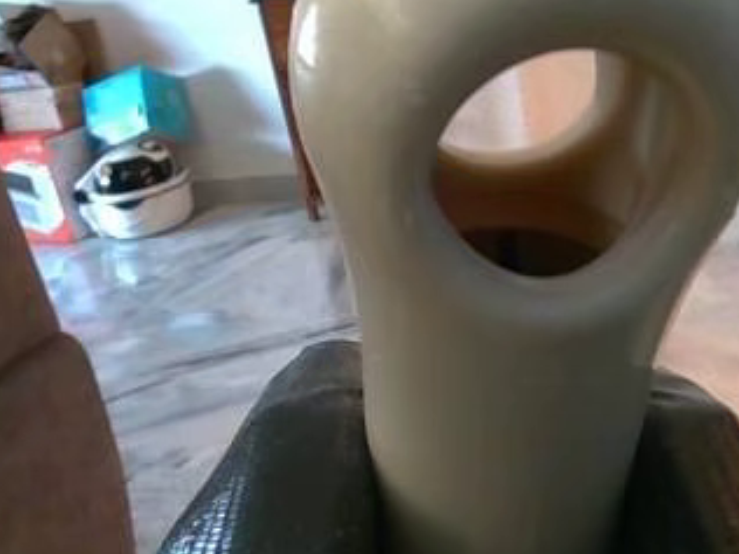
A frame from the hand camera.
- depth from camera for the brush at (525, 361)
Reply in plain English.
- From the viewpoint of this photo, the brush at (525, 361) is 6.2 centimetres away.
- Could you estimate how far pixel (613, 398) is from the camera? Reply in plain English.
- The distance from the camera to pixel (613, 398) comes out to 6.7 centimetres.
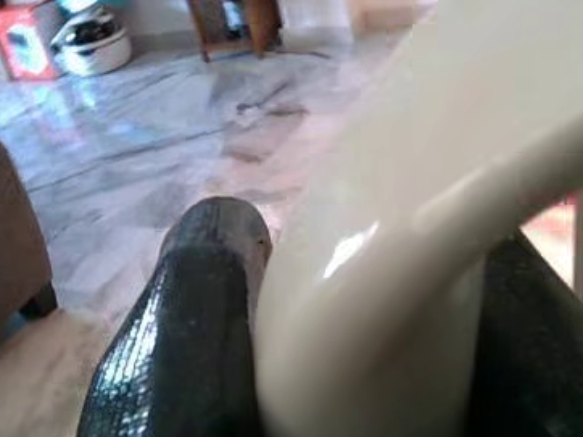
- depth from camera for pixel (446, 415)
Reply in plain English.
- From the viewpoint of this photo, pixel (446, 415) is 6.6 centimetres away.
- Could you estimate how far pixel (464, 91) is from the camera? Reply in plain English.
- The distance from the camera to pixel (464, 91) comes out to 8.6 centimetres.
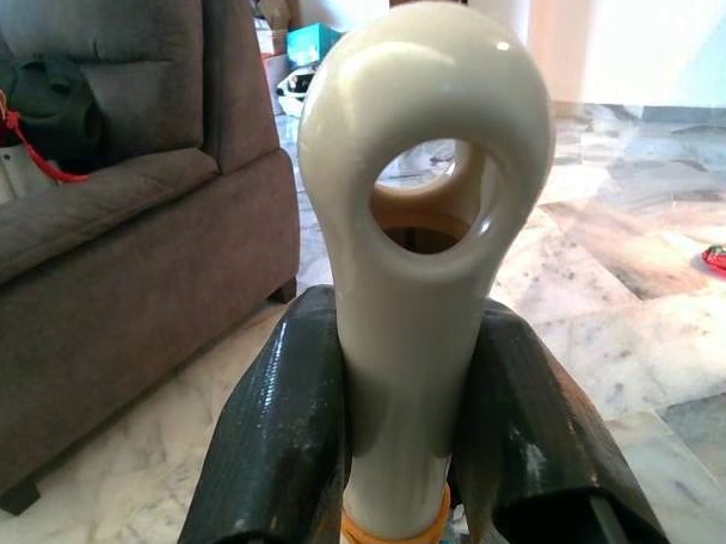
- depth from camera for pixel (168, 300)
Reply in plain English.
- From the viewpoint of this photo, pixel (168, 300) is 97.8 centimetres away.
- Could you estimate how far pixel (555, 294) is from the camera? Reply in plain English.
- The distance from the camera to pixel (555, 294) comes out to 128.8 centimetres.
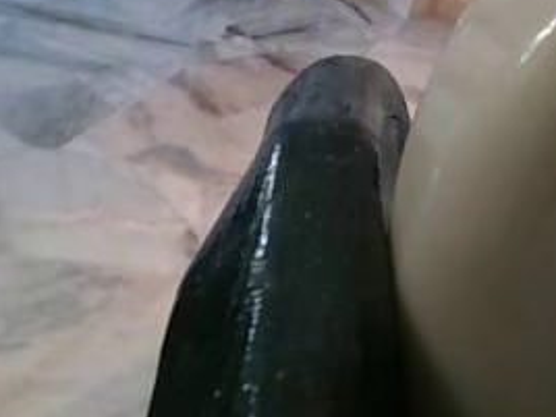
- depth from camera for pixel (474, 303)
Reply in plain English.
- From the viewpoint of this photo, pixel (474, 303) is 6.0 centimetres away.
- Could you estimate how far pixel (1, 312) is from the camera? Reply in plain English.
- The distance from the camera to pixel (1, 312) comes out to 118.4 centimetres.
